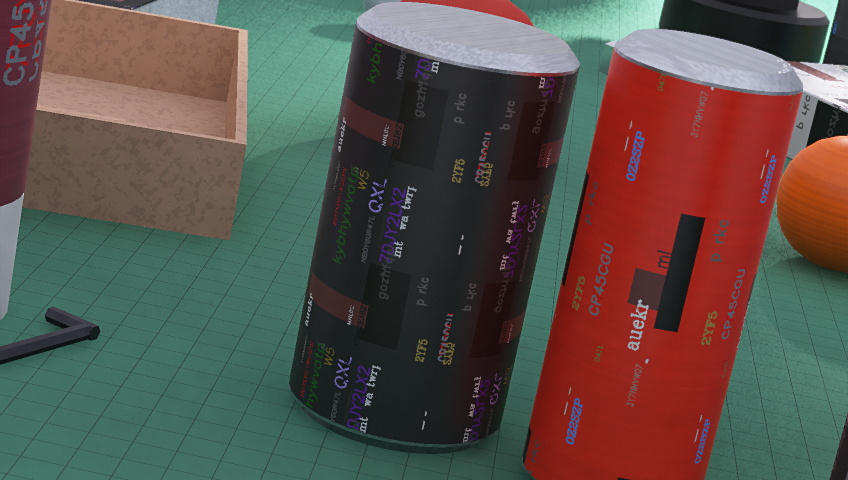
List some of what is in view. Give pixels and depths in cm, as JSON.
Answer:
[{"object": "can", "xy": [431, 225], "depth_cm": 57.3}]

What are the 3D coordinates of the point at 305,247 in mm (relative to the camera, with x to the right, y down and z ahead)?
(-45, 3, 769)

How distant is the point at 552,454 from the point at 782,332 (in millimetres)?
230

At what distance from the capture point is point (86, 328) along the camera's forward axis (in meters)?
0.632

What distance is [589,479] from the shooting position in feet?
1.876

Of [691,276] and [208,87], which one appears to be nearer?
[691,276]

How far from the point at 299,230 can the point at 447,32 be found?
225 millimetres

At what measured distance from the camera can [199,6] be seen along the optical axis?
108.0 centimetres

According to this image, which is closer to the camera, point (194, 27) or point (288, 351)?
point (288, 351)

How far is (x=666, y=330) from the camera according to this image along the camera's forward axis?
0.557m

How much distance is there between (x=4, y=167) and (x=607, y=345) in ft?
0.622

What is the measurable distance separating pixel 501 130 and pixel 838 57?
730mm

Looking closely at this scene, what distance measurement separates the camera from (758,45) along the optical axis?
1.326m

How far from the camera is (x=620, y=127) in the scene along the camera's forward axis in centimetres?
55.3

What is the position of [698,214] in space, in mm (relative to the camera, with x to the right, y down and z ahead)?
(74, -7, 547)

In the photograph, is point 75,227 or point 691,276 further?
point 75,227

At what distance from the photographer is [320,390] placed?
0.598 meters

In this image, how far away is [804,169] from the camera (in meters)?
0.866
